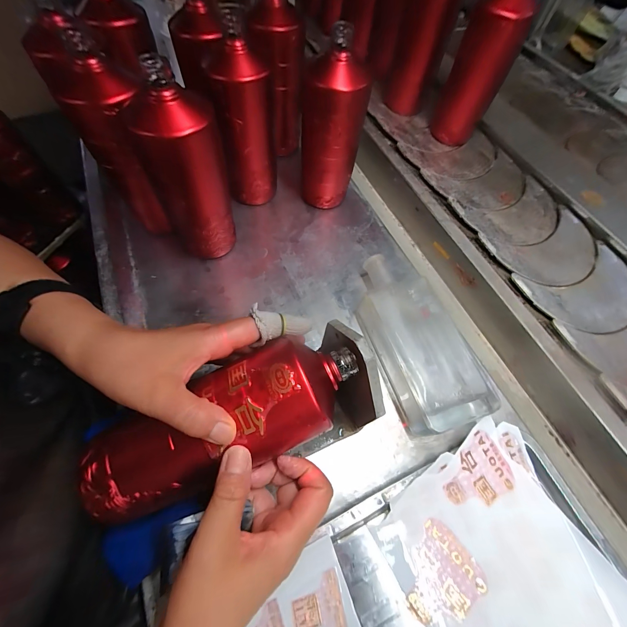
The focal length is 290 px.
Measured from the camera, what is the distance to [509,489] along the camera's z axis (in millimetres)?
305

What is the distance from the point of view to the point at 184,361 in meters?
0.200

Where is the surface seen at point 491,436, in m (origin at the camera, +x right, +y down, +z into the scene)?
(0.194, 0.133, 0.311)

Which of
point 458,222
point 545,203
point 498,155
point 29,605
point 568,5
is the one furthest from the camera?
point 568,5

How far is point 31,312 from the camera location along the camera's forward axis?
0.223 m

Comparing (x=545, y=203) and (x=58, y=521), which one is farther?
(x=545, y=203)

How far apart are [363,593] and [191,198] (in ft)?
1.398

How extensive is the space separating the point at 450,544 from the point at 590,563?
132 mm

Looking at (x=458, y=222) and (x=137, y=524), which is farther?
(x=458, y=222)

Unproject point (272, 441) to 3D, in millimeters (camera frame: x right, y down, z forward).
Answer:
(-30, 95, 213)

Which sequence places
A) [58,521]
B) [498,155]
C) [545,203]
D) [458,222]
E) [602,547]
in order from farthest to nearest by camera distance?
1. [498,155]
2. [545,203]
3. [458,222]
4. [602,547]
5. [58,521]

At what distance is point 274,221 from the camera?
1.510ft

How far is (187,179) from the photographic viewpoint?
0.990 feet

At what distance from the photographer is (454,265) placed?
0.439m

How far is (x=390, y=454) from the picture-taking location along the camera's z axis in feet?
1.031

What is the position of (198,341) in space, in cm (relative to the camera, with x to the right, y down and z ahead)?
(-8.3, 2.1, 20.8)

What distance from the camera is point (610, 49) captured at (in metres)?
0.718

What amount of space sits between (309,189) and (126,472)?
0.419 m

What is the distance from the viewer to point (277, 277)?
0.414 metres

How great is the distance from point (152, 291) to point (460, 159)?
22.20 inches

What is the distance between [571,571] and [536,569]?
0.032 m

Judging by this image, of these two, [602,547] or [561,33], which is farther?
[561,33]

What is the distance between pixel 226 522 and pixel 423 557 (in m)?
0.217
